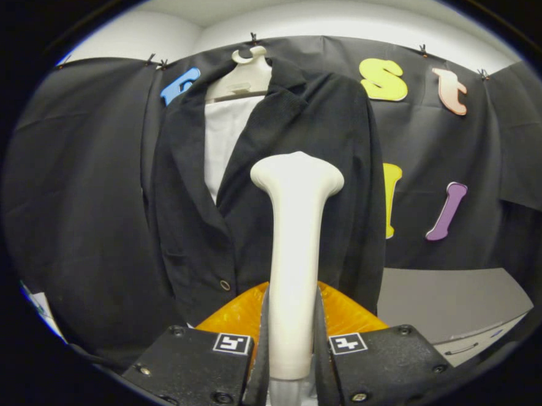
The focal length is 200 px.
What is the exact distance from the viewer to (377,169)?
0.791 ft

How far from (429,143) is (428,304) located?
2.056 feet

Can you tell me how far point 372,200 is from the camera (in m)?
0.25

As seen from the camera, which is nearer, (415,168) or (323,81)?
(323,81)

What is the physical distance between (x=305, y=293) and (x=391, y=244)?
27.90 inches

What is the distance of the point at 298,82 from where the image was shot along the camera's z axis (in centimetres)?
24.1

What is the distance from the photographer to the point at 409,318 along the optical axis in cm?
23.3

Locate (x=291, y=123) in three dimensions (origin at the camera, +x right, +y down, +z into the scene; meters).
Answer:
(0.025, -0.124, 0.245)

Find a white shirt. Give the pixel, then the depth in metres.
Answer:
(225, 138), 0.287 metres

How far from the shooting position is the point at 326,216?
0.25 meters

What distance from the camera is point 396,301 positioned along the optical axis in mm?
297

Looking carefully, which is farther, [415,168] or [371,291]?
[415,168]

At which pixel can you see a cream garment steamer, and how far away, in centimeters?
[294, 251], 12.4 centimeters

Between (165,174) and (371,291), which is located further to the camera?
(165,174)

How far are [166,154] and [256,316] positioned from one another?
332 millimetres

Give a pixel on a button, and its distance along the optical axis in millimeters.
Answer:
(225, 285), 299 millimeters

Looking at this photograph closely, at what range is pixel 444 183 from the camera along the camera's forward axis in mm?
524

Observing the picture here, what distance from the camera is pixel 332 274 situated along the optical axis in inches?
9.96

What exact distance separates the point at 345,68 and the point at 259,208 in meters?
0.73

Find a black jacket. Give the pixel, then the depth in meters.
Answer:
(245, 202), 0.283 meters

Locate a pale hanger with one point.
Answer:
(244, 74)

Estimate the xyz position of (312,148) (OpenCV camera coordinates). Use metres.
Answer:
(0.052, -0.083, 0.247)
